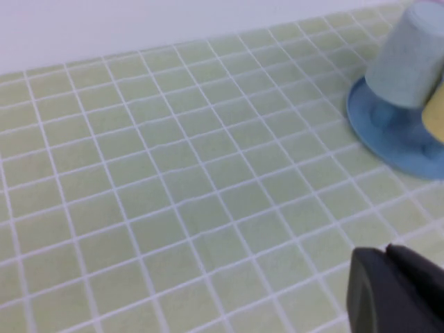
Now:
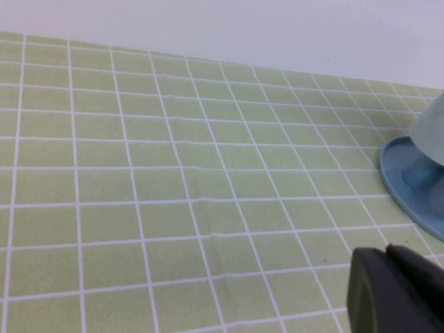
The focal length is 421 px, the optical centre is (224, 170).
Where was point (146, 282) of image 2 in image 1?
[149, 295]
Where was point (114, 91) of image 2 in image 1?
[80, 112]
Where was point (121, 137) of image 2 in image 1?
[99, 160]
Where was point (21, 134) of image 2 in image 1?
[8, 186]
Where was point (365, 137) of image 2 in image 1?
[331, 85]
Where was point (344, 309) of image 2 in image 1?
[329, 269]
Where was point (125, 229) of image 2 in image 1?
[122, 251]
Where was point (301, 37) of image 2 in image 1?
out of view
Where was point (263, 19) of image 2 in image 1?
out of view
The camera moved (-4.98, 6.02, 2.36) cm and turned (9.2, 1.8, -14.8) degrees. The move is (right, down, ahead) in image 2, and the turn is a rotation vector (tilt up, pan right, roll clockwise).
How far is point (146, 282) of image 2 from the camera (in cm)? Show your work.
Same point in image 1: (149, 295)
Lens distortion: small
With the camera's turn undone = (149, 295) rotated by (-9.2, -1.8, 14.8) degrees = (90, 346)
Disparity in y = 346 - 282 = 64 px
Pixels from centre = 346 - 170 = 176 px
Depth = (focal length · move down - pixels from centre · move ahead) / disparity = (421 · 6.02 - 176 · 2.36) / 64 = (2534.42 - 415.36) / 64 = 2119.06 / 64 = 33.1 cm
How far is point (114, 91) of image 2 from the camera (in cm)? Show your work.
Same point in image 1: (80, 112)
Lens distortion: small
With the camera's turn undone = (80, 112) rotated by (-9.2, -1.8, 14.8) degrees = (79, 143)
Disparity in y = 143 - 91 = 52 px
Pixels from centre = 143 - 170 = -27 px
Depth = (focal length · move down - pixels from centre · move ahead) / disparity = (421 · 6.02 - (-27) · 2.36) / 52 = (2534.42 - (-63.72)) / 52 = 2598.14 / 52 = 50.0 cm
